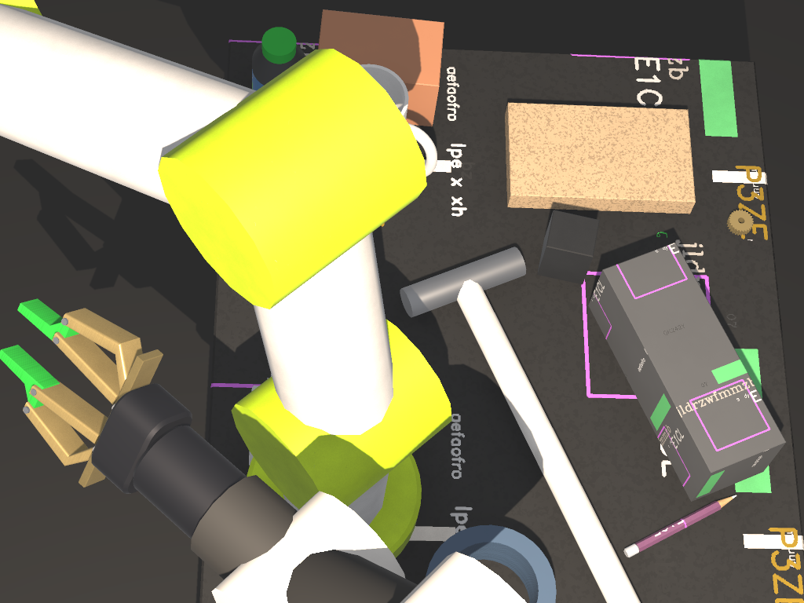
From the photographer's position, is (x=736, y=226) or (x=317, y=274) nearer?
(x=317, y=274)

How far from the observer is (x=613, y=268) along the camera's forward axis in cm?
147.4

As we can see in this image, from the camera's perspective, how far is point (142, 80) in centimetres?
106.4

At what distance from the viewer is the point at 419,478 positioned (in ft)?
4.677

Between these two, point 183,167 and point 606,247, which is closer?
point 183,167

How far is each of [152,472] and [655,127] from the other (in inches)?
28.42

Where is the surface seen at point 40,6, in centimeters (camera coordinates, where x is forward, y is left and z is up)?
(250.9, 52.3, 42.6)

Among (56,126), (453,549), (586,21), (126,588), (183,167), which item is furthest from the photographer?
(586,21)

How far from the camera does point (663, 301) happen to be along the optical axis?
146.4 centimetres

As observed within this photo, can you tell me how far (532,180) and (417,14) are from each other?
1.041 m

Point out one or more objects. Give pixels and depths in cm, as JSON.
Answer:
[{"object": "pencil", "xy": [676, 527], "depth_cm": 144.9}, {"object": "box", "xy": [685, 371], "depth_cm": 143.8}]

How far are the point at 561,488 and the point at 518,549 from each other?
0.253 feet

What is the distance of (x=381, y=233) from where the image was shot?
1555 mm

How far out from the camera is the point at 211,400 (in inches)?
58.12

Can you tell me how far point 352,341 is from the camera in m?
1.128

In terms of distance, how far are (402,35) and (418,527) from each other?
444 millimetres

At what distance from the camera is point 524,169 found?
1.566 meters

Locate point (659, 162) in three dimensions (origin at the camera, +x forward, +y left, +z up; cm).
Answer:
(158.0, -23.5, 12.7)
